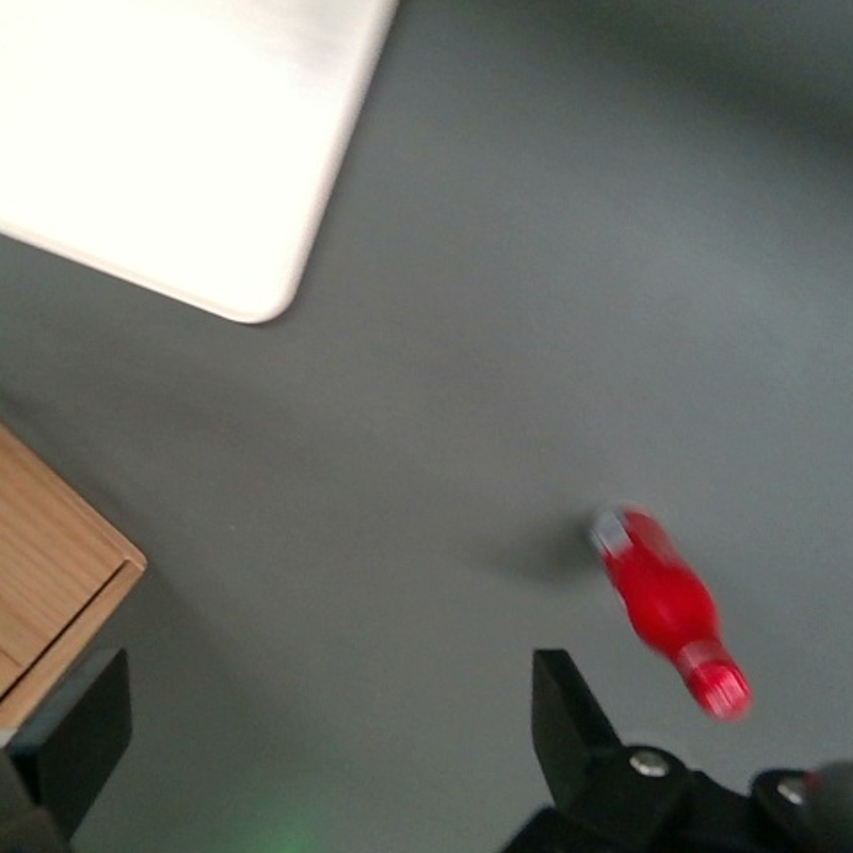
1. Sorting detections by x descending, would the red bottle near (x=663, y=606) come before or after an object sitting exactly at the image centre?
Before
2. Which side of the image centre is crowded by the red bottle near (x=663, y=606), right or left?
Right
